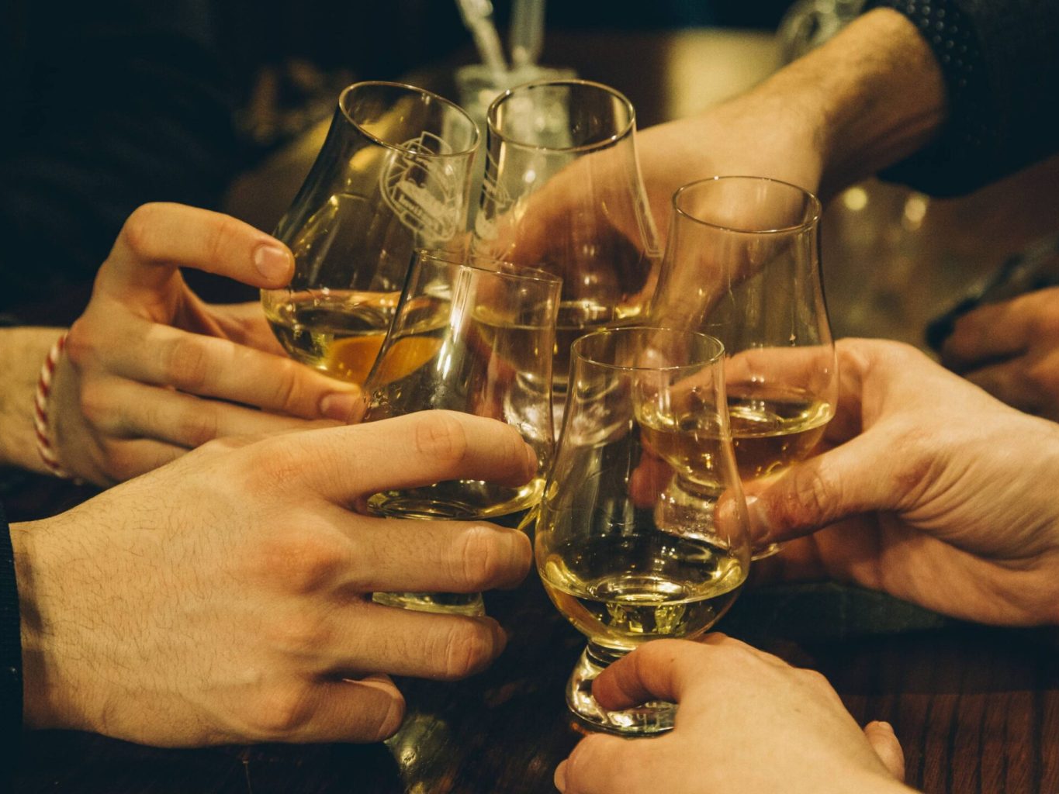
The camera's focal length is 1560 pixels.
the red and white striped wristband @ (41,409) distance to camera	23.2 in.
